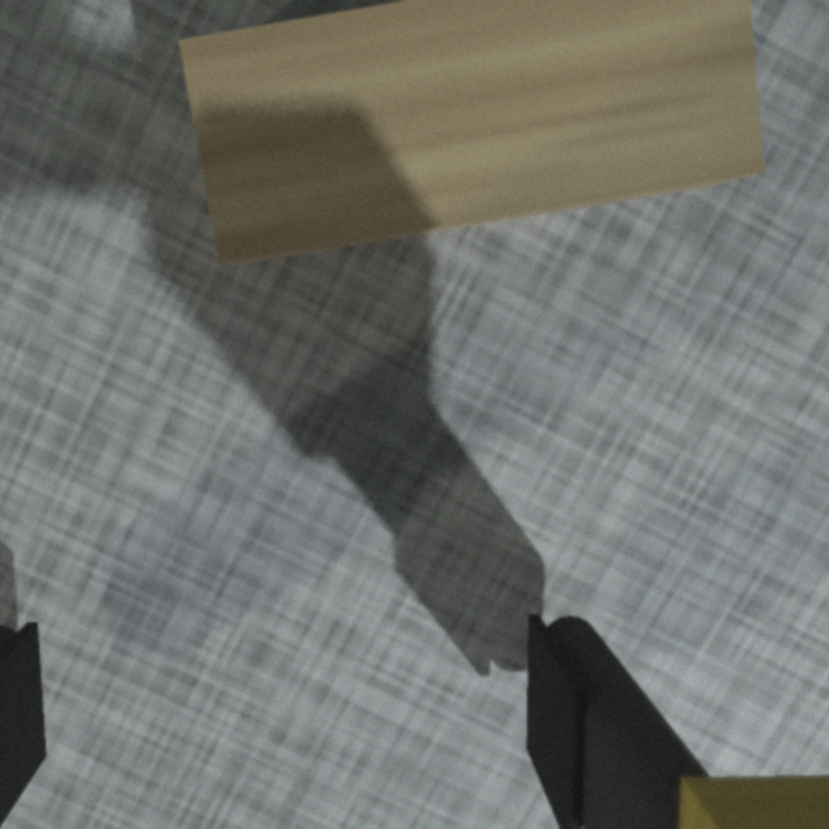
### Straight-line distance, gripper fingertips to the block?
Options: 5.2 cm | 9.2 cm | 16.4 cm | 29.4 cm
9.2 cm

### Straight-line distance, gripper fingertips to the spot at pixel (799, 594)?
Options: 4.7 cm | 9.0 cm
9.0 cm

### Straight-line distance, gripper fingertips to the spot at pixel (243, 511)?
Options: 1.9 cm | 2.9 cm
2.9 cm

